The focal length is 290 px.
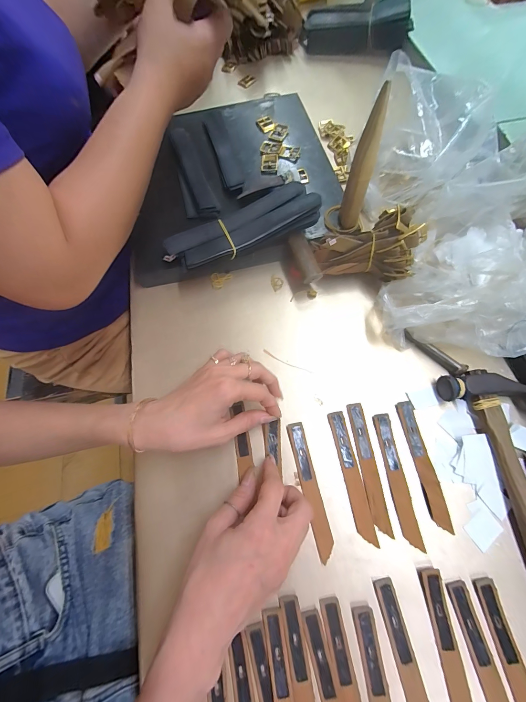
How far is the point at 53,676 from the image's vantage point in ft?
0.922

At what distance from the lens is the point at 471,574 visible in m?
0.259

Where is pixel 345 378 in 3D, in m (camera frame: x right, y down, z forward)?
(0.095, 0.032, 0.331)

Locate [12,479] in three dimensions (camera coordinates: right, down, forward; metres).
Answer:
(-0.772, 0.396, 0.885)

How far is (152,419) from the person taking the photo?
255mm

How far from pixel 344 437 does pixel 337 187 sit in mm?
339

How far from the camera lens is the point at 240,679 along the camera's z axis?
23.8 cm

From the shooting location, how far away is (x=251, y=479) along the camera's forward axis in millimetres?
282

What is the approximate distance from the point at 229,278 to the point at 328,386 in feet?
0.617

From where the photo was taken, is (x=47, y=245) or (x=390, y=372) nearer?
(x=47, y=245)

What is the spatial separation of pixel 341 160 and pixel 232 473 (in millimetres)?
472

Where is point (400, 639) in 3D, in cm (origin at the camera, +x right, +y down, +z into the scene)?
(11.7, 24.5, 24.4)

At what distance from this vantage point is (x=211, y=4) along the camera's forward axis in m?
0.267

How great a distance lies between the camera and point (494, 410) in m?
0.295

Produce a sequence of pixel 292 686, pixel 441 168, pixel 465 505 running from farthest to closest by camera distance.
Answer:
pixel 441 168
pixel 465 505
pixel 292 686

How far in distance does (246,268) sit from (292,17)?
49.6 centimetres

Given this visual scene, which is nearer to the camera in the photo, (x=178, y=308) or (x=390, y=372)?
(x=390, y=372)

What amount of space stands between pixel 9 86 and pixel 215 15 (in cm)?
19.2

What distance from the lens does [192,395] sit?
256mm

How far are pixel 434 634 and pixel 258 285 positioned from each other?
0.383 metres

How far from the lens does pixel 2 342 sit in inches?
14.70

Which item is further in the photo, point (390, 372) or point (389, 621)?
point (390, 372)

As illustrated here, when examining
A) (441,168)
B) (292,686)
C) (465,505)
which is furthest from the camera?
(441,168)
